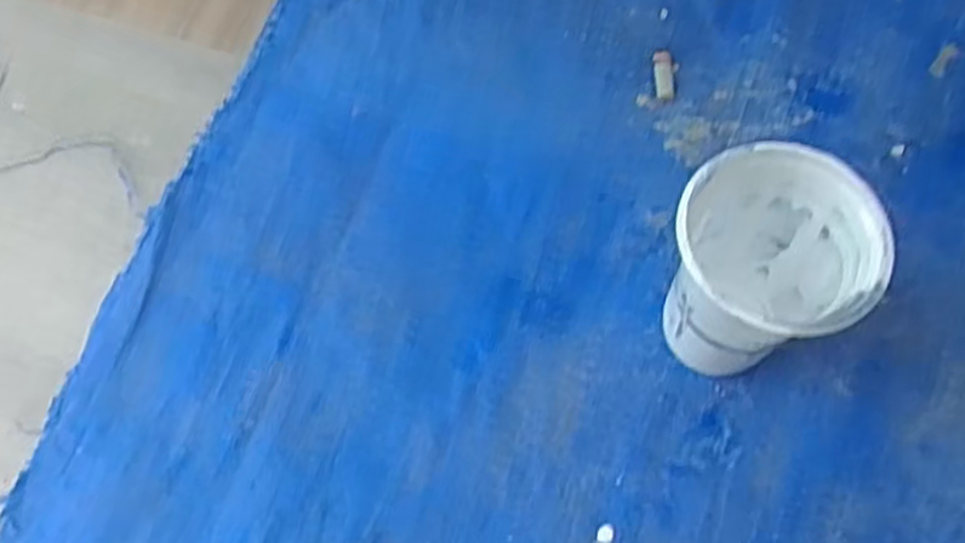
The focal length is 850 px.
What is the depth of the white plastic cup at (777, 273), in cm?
41.2
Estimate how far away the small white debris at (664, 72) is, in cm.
52.8
